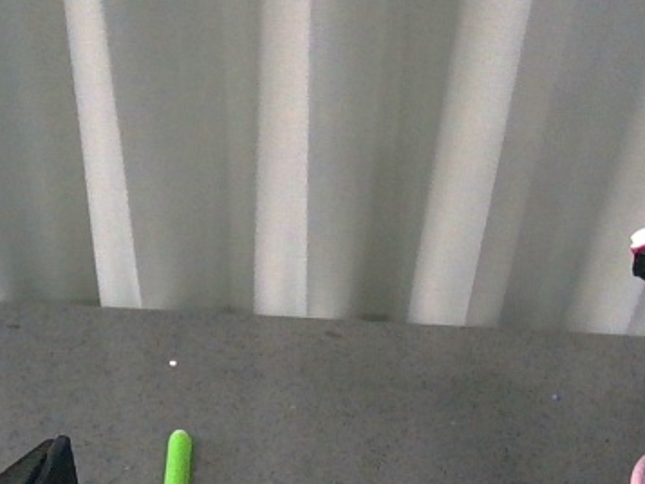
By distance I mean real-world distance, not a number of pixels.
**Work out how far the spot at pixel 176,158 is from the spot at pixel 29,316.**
0.198 meters.

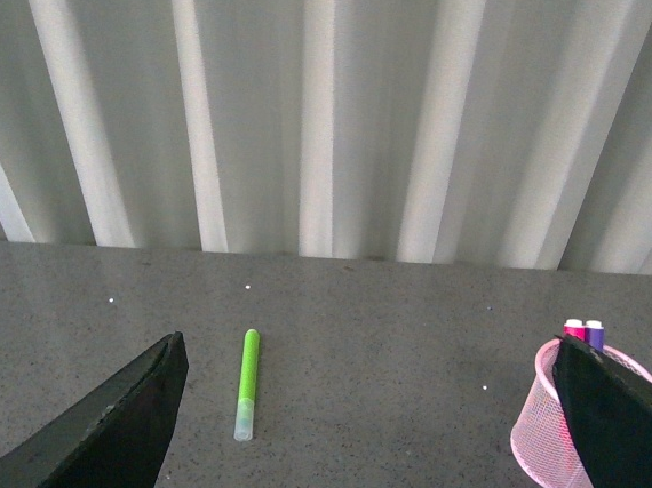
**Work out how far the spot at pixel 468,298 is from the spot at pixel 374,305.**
0.128 meters.

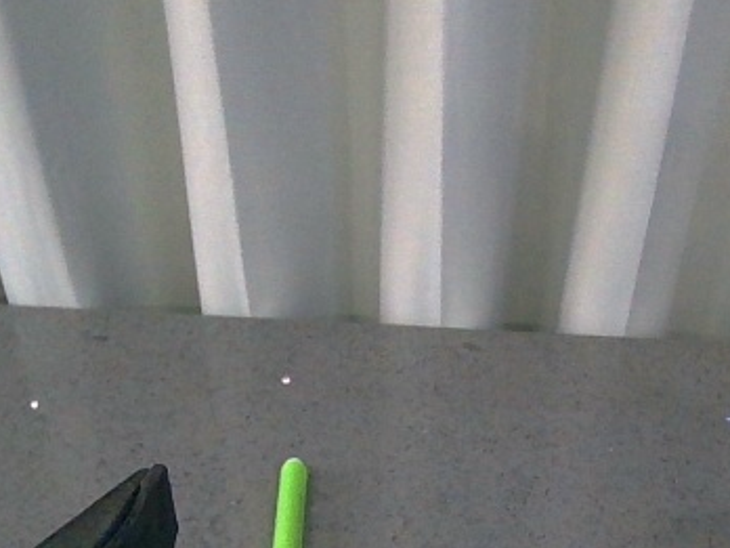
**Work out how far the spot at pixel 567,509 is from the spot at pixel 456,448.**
0.084 meters.

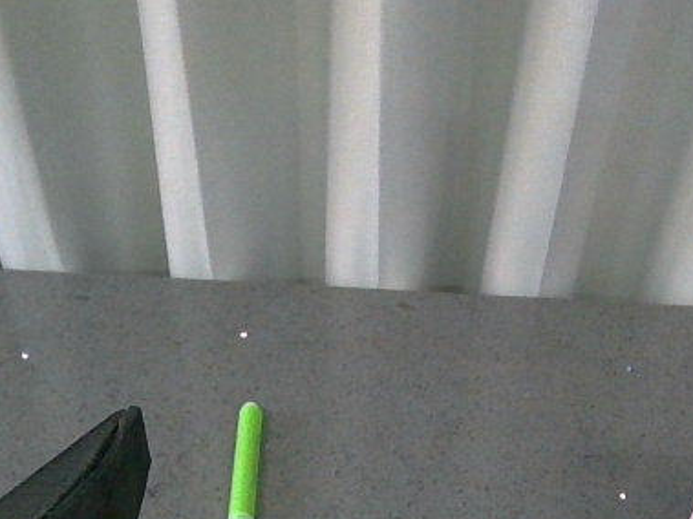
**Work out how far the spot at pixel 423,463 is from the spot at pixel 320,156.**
0.277 meters.

